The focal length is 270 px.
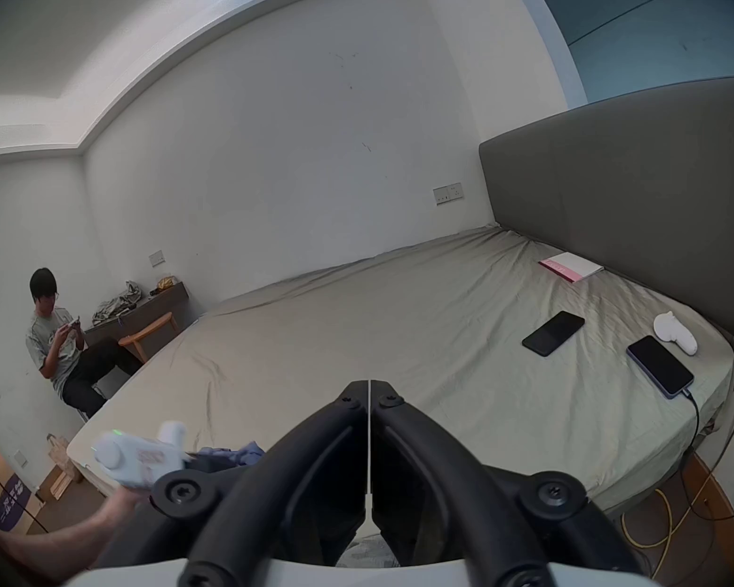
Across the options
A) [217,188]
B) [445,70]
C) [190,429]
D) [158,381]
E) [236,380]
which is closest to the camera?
[190,429]

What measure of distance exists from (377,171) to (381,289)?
767 millimetres

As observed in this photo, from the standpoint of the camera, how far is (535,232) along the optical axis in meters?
1.024

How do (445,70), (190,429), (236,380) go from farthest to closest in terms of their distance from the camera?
(445,70)
(236,380)
(190,429)

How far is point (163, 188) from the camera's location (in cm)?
149.4

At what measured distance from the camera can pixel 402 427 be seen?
77mm

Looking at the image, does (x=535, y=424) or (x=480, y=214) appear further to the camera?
(x=480, y=214)

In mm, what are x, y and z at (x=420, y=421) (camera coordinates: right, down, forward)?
(17, 41, 79)

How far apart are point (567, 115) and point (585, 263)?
0.487 m

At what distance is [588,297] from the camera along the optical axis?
0.562 metres

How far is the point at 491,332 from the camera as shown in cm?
61.0

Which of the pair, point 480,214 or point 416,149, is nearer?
point 416,149

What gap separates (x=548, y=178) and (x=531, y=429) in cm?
87.5

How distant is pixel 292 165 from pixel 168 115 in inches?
44.71

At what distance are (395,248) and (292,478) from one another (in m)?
1.593

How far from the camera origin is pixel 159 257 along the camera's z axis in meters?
1.699

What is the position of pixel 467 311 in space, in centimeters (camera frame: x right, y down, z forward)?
(29.1, 5.5, 73.6)

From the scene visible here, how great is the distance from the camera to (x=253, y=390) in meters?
0.683

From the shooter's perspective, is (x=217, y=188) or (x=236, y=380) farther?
(x=217, y=188)

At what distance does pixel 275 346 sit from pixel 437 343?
56.4 centimetres

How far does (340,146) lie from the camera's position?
138.4 cm

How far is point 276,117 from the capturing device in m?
1.321

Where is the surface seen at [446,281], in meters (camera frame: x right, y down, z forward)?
(0.297, -0.042, 0.967)
